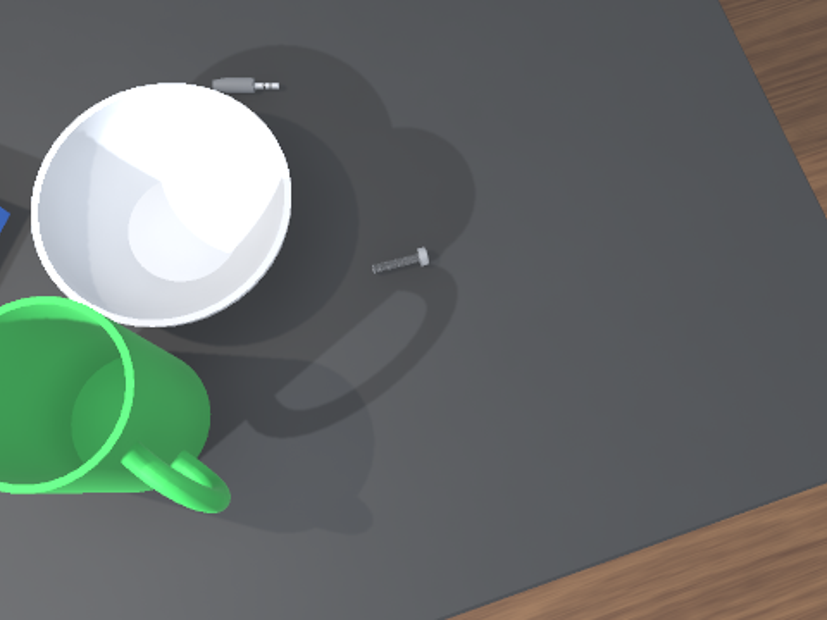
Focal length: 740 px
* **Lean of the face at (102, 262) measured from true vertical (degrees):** 46
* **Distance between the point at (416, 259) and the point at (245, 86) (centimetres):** 13.8
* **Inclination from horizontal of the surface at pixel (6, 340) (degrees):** 90
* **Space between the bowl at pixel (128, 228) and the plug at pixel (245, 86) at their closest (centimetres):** 3.2
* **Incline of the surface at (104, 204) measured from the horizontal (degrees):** 43
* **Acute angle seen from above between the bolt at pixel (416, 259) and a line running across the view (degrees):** 15
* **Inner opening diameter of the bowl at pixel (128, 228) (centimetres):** 12.0
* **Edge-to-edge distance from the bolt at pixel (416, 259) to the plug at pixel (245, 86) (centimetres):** 11.7
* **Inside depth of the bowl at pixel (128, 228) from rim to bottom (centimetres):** 3.9
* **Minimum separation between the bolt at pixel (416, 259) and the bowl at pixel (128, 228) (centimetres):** 5.0
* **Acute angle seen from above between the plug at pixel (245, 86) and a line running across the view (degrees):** 1
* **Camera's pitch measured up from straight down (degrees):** 14
